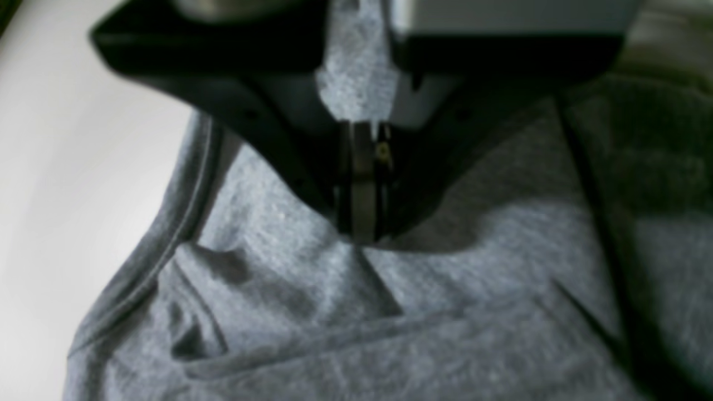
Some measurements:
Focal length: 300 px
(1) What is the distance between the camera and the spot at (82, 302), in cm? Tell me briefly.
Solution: Close to 15 cm.
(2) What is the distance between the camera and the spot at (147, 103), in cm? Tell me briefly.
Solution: Close to 20 cm.
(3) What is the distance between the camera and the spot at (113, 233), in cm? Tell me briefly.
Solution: Close to 16 cm.
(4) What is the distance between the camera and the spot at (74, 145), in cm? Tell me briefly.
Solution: Close to 21 cm.
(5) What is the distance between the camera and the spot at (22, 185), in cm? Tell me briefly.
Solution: Close to 22 cm.
